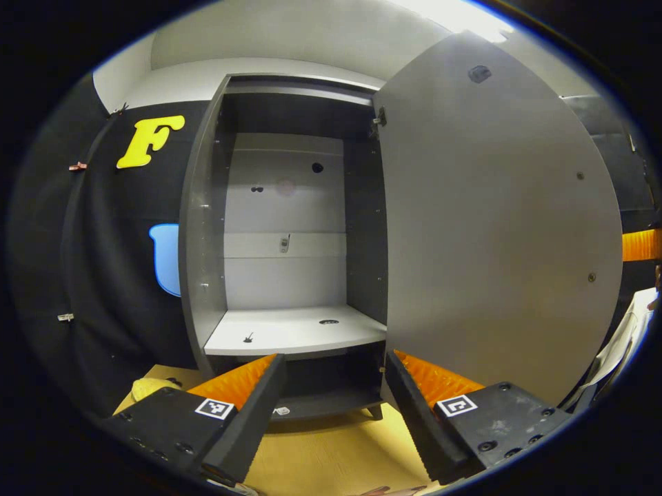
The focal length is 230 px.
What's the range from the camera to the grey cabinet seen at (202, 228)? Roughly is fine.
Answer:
36 cm
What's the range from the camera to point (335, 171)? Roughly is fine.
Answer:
67 cm
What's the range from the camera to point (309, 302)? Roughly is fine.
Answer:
64 cm
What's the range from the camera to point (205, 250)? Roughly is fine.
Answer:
39 cm
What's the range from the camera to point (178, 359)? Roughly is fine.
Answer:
61 cm
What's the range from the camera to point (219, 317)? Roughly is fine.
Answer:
45 cm
